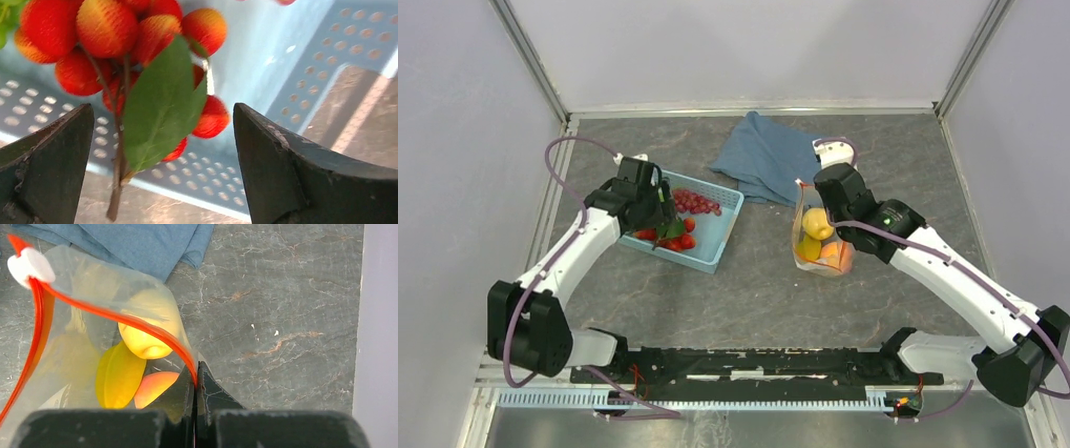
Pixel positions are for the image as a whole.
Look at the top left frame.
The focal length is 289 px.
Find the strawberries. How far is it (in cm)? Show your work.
Pixel: (106, 24)
Edge pixels: (77, 11), (133, 44)
Size in the image = sqrt((133 - 77)^2 + (44 - 11)^2) = 65 px
Actual size: about 3.6 cm
Depth = focal length * actual size / size in the image = 289 * 3.6 / 65 = 16.0 cm
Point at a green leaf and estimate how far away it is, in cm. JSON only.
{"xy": [161, 105], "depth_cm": 15.6}
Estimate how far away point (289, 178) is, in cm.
8.0
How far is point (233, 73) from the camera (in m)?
0.27
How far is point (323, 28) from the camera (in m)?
0.27
